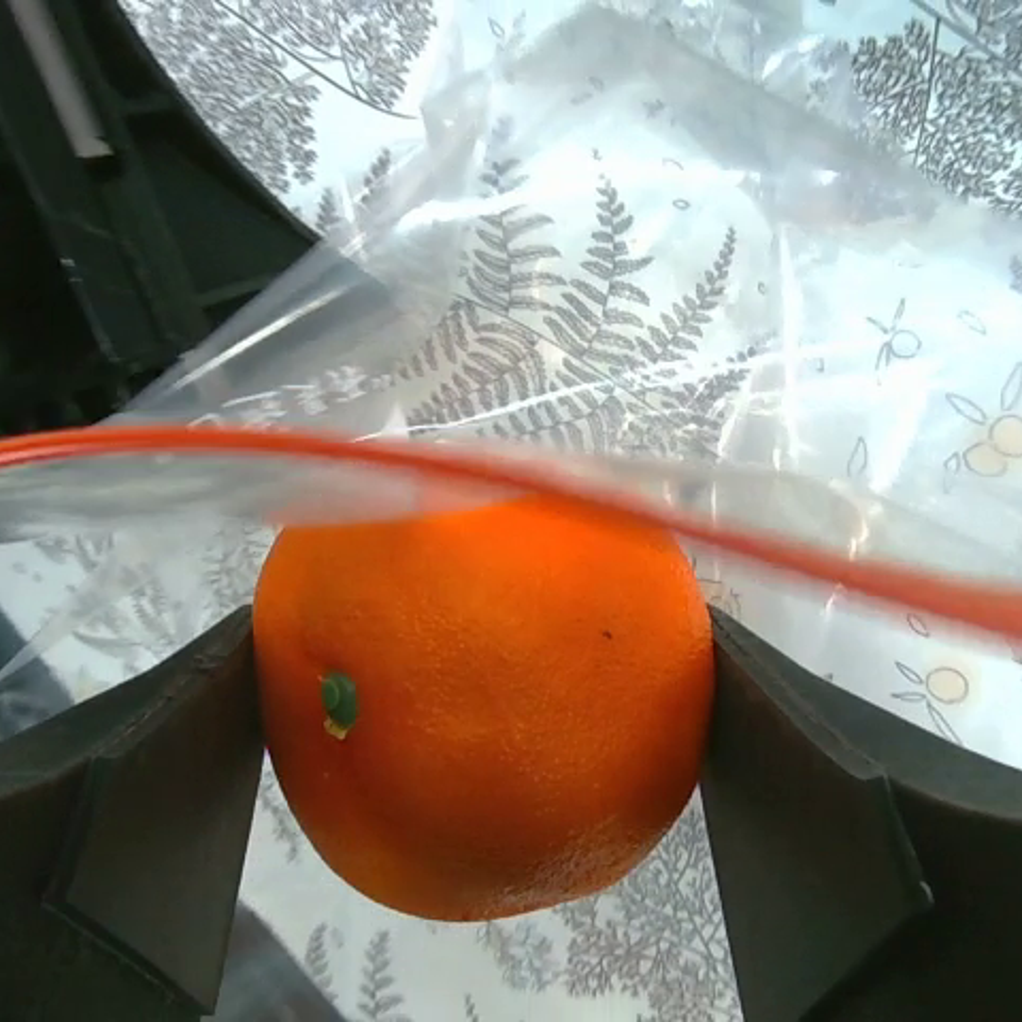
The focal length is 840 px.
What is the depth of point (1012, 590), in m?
0.188
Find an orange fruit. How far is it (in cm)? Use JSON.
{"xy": [488, 676], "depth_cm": 10.7}
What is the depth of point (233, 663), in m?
0.118
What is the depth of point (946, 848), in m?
0.063
